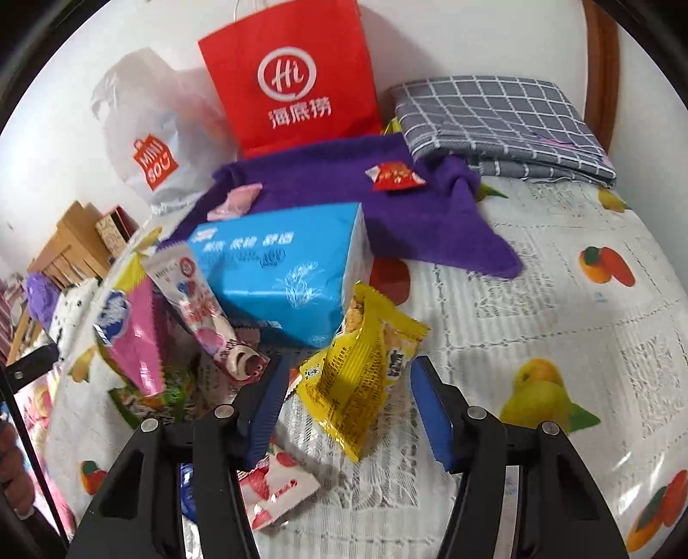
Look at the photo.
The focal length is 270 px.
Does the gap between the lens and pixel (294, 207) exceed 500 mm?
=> no
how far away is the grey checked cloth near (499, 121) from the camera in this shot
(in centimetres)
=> It's about 27.2 cm away.
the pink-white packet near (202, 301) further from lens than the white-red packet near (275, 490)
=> yes
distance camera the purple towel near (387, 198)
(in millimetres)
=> About 269 mm.
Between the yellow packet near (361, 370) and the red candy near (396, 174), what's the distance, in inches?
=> 8.9 in or so.
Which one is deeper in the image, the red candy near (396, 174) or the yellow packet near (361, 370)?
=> the red candy
